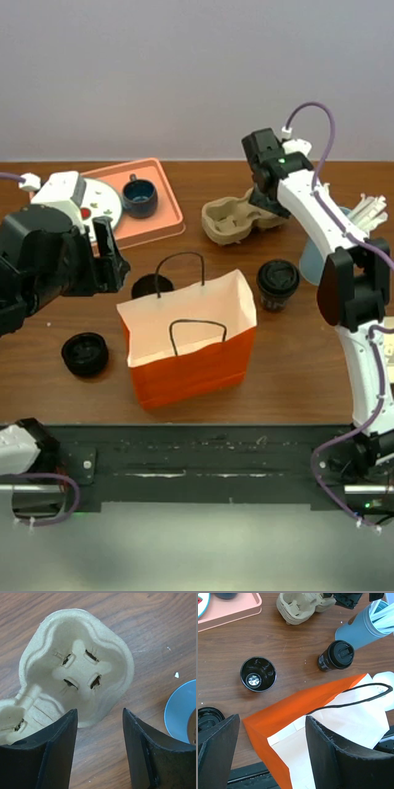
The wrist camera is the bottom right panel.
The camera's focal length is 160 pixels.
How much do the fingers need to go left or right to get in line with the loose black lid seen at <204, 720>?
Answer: I'd say 18.5 centimetres to the left.
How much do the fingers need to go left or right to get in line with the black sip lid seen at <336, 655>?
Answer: I'd say 17.2 centimetres to the right.
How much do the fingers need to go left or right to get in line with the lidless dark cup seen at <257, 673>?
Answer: I'd say 5.8 centimetres to the left.
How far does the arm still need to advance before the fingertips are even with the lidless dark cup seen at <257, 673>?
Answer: Around 27.8 centimetres forward.
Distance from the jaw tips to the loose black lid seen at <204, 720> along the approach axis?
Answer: 13.6 centimetres more.
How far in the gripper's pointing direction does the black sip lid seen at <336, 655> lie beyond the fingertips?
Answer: 30.3 centimetres.
